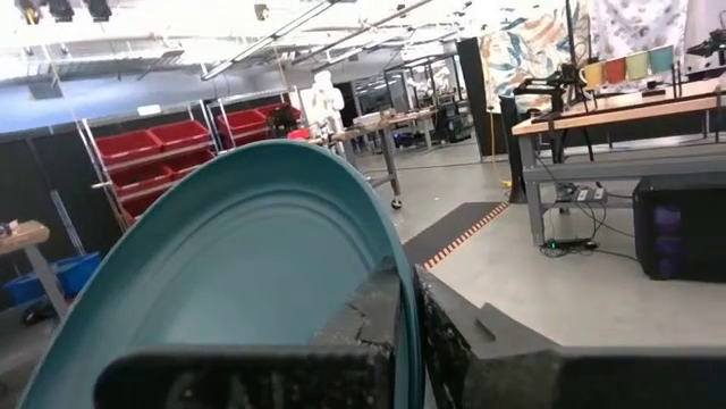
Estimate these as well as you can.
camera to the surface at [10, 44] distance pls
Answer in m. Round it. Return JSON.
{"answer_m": 3.5}
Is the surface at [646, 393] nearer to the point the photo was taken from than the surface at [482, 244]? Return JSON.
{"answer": true}
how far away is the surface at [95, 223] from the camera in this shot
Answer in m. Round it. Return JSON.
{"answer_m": 3.5}
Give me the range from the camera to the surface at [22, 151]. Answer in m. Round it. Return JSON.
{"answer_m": 3.2}
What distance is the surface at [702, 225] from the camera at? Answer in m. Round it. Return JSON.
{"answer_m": 1.6}
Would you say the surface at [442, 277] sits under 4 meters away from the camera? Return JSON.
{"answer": true}
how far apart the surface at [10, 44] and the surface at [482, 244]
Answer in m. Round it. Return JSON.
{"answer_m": 4.7}
